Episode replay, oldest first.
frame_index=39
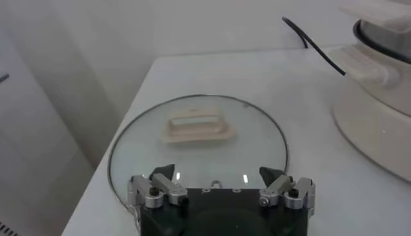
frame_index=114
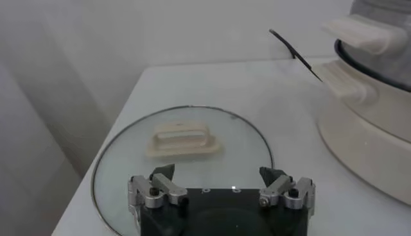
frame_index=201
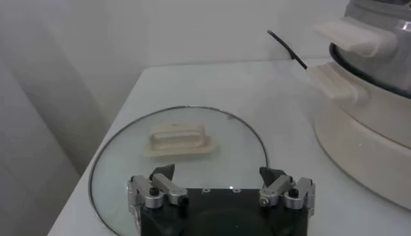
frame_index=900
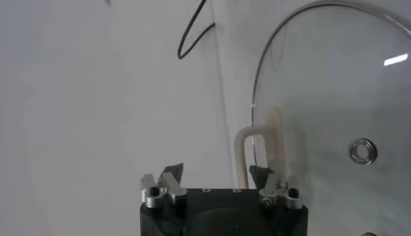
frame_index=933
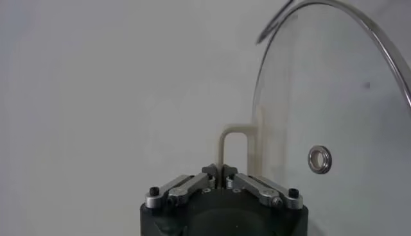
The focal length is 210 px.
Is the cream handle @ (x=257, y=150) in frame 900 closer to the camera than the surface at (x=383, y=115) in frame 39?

No

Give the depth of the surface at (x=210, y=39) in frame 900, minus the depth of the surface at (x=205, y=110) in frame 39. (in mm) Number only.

263

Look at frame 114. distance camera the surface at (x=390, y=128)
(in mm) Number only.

242

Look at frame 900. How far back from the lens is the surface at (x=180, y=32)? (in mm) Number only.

558

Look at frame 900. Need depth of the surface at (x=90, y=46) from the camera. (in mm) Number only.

516

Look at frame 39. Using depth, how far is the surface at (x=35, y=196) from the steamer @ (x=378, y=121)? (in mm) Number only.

719

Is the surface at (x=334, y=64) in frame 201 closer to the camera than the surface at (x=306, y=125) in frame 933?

Yes

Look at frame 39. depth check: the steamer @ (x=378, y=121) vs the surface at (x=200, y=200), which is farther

steamer @ (x=378, y=121)

